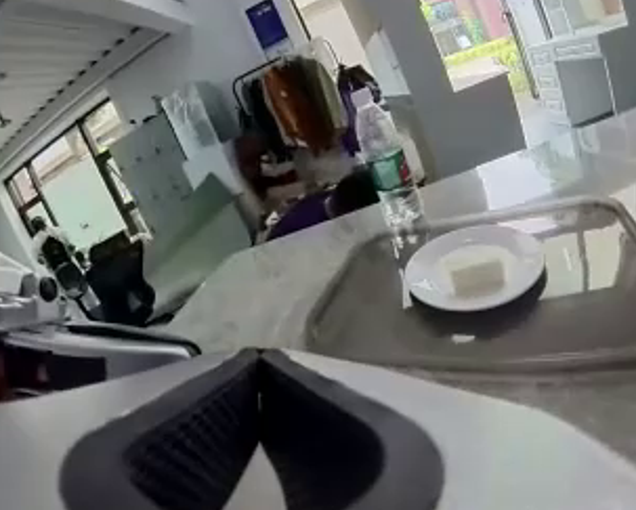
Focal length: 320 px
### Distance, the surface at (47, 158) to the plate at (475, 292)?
I get 561 centimeters.

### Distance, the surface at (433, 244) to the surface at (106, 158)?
I get 464 centimeters.

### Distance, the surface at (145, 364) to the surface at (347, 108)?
I get 282 centimeters.

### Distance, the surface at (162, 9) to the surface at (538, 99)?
I get 422 centimeters.

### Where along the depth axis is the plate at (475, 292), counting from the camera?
Depth: 33 centimeters.

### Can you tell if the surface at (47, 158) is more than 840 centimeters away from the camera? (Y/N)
N

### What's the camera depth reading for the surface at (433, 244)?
42 centimeters, roughly.

